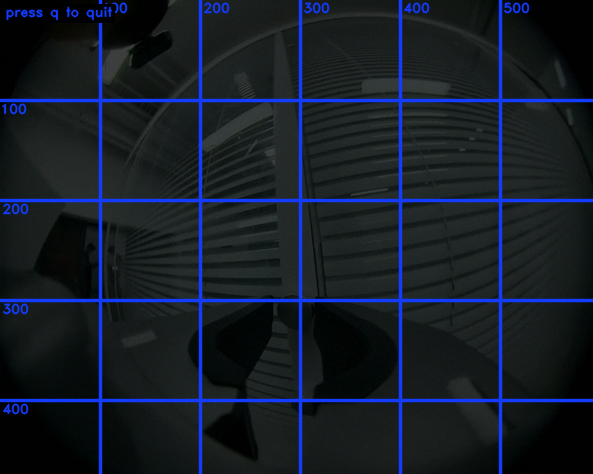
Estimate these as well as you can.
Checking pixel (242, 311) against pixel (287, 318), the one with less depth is pixel (242, 311).
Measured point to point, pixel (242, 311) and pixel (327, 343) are 5.6cm apart.
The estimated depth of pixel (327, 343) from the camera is 7.4cm.
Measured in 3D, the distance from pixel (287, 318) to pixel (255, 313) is 3.4cm.
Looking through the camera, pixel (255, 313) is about 7.7cm away.
